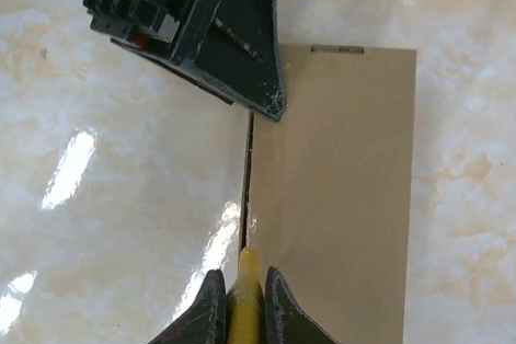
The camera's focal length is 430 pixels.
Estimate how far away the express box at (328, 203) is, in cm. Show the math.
Actual size: about 8.9 cm
Endpoints: (250, 200), (408, 208)
Size in pixels = sqrt((408 - 250)^2 + (208 - 200)^2) = 158 px
Distance = focal length * actual size / size in pixels = 430 * 8.9 / 158 = 24.2 cm
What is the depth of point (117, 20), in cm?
18.5
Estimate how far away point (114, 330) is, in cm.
29.3
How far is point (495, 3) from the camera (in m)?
0.29
